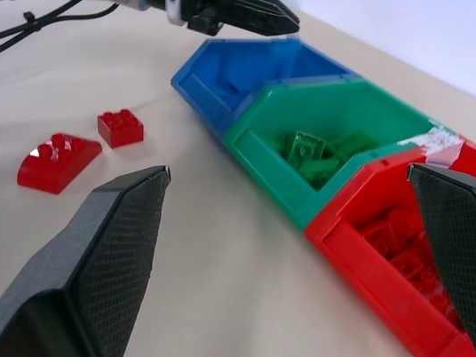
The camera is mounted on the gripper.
**Question:** How wide is the red block seen at (49, 169) where the fingers would close on it, in cm?
**Answer:** 4

**Question:** Give an estimate of the overall length of the red block seen at (49, 169). (in cm)
**Answer:** 5

**Question:** From the camera, how far is the blue bin, in cm?
**Answer:** 41

